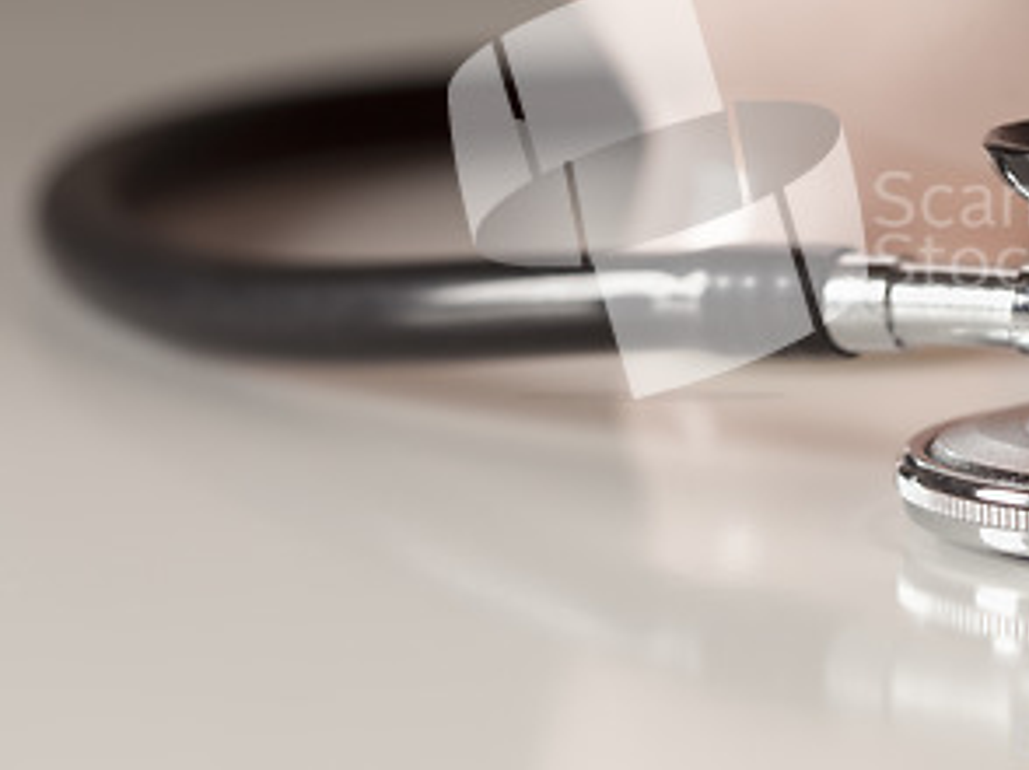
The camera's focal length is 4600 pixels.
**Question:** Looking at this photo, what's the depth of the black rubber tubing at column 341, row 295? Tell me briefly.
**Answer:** 40.0 centimetres, roughly.

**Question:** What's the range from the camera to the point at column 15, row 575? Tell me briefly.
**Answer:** Somewhere near 35.4 centimetres.

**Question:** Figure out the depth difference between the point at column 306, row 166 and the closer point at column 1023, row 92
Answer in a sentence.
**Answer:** I'd say 16.2 centimetres.

